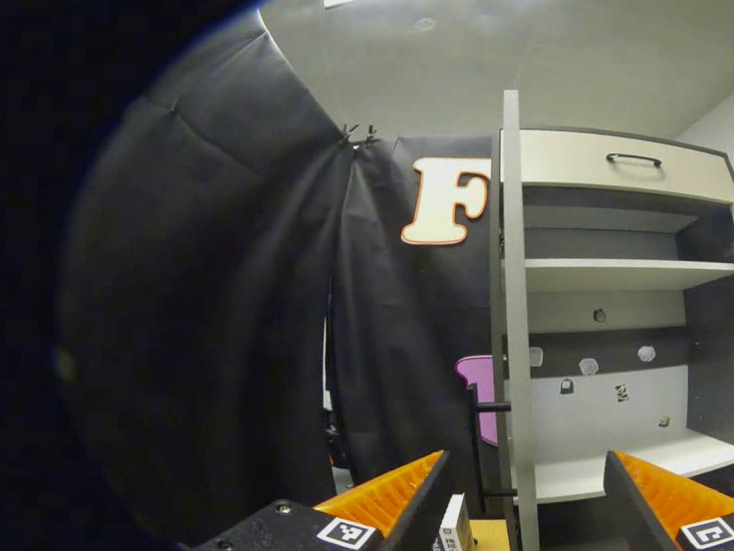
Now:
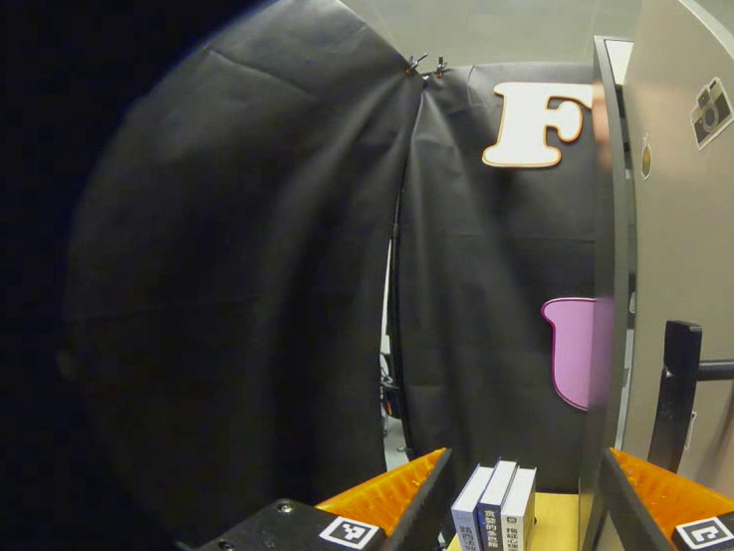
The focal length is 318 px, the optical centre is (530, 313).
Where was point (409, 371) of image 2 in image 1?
[349, 420]
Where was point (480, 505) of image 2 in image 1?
hidden
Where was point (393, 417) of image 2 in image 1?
[336, 467]
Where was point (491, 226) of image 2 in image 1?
[409, 295]
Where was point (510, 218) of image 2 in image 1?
[425, 289]
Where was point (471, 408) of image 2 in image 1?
[403, 451]
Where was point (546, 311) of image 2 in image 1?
[459, 367]
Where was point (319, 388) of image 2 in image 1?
[277, 435]
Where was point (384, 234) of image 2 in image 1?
[321, 305]
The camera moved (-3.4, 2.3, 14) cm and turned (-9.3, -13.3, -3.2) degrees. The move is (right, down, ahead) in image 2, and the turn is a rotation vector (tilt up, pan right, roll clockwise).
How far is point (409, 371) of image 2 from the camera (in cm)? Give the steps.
Match in image 1: (349, 420)
Lens distortion: too large to triangulate
Estimated depth ~ 66.5 cm
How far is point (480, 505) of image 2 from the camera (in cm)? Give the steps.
Match in image 1: hidden, so can't triangulate
Estimated depth ~ 40.0 cm
